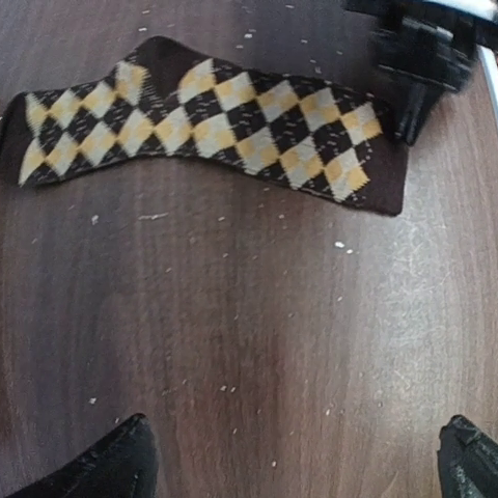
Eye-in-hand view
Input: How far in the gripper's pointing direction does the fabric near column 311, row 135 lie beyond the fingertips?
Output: 0.157 m
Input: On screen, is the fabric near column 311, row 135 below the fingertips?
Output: no
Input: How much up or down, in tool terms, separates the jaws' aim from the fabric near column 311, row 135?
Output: 0.071 m up
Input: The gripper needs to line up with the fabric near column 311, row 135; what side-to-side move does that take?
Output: 0.008 m to the right
